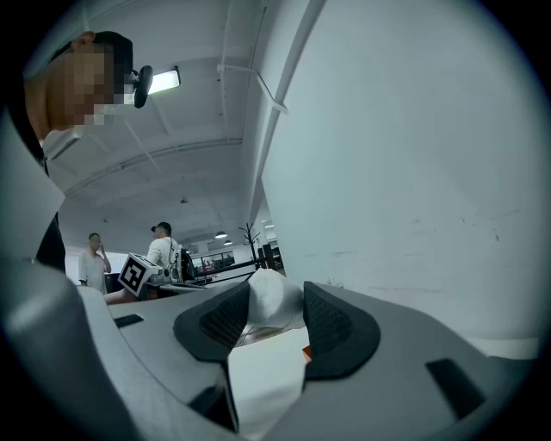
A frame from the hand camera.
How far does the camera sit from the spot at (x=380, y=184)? around 13.6 inches
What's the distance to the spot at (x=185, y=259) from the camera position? around 57.1 inches
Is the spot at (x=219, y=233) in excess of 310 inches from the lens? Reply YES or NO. NO
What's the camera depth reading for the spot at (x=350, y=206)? around 19.0 inches
